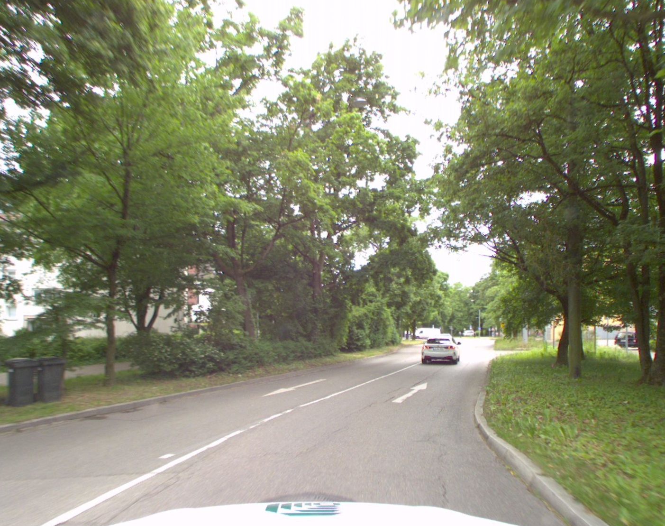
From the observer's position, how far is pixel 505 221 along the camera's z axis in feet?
54.9

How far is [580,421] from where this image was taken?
6.96 meters

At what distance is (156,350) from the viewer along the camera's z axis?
13.2 meters

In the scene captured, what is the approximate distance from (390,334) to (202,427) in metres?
43.1

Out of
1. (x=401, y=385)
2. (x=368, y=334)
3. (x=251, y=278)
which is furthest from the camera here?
(x=368, y=334)

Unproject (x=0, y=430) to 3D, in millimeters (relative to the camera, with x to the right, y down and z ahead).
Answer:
(-5416, 2673, 6784)

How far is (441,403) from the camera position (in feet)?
32.8

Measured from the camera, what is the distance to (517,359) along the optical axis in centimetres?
2243

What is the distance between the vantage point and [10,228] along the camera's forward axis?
11.8 m

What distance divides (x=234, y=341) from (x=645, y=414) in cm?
1149

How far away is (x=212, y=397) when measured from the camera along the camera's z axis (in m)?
11.1

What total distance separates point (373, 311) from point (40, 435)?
2955 cm

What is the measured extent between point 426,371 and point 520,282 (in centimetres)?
657

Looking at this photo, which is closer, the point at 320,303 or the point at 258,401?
the point at 258,401

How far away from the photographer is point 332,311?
2588 cm

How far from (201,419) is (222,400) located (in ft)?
8.83

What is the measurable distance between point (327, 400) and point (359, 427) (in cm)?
327

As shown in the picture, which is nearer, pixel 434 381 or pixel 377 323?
pixel 434 381

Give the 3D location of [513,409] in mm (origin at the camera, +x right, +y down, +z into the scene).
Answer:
(3306, 2682, 8472)

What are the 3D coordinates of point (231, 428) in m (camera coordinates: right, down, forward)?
(-1.69, 2.71, 7.26)

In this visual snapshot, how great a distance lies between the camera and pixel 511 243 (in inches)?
789

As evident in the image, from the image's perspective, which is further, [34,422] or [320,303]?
[320,303]

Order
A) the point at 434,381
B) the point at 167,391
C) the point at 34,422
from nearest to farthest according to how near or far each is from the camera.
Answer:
the point at 34,422
the point at 167,391
the point at 434,381
